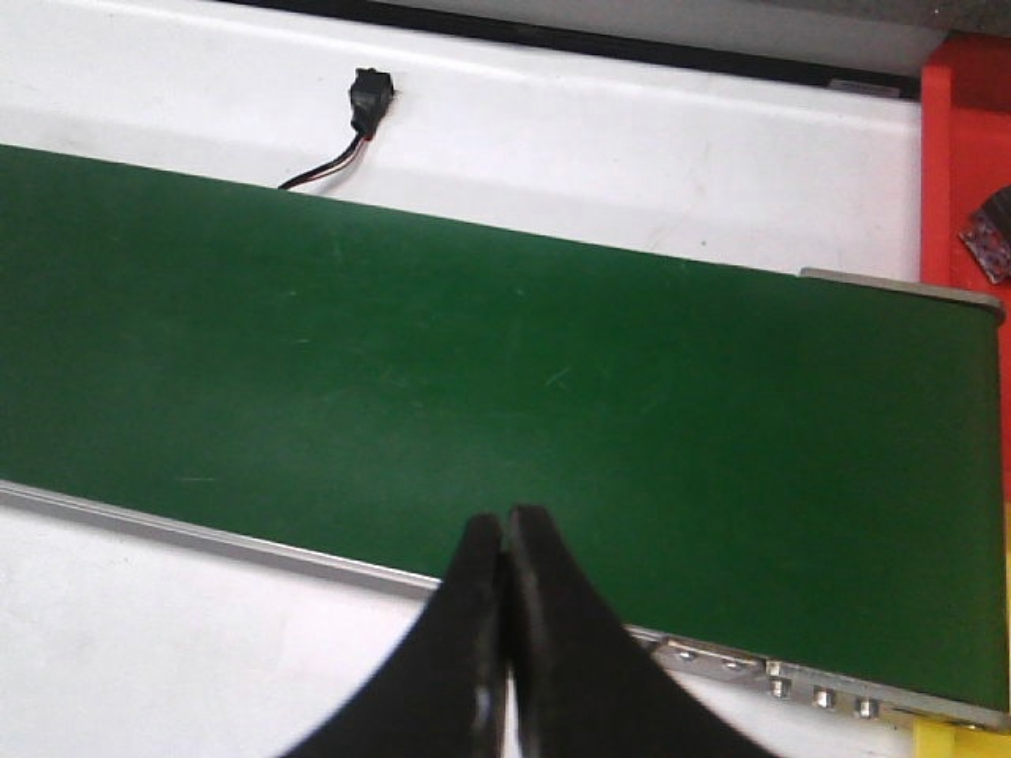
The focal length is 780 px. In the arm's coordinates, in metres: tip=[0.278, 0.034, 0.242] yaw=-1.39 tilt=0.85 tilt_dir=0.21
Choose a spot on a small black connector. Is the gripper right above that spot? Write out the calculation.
Small black connector: at (370, 93)
Spot straight below the gripper: (535, 684)
Gap right in the image: about -0.084 m
Gap up in the image: about 0.313 m
Image right, in the arm's axes = (cos(yaw), sin(yaw)) = (cos(-1.39), sin(-1.39)) = (0.180, -0.984)
Image up, in the arm's axes = (-sin(yaw), cos(yaw)) = (0.984, 0.180)
Move = gap right * image right + gap up * image up = -0.084 * (0.180, -0.984) + 0.313 * (0.984, 0.180) = (0.293, 0.139) m
Target = tip + move = (0.278, 0.034) + (0.293, 0.139) = (0.571, 0.173) m
Distance to move = sqrt(0.293^2 + 0.139^2) = 0.324 m
Lined up (within 0.02 m)? 0.324 >= 0.02, so no
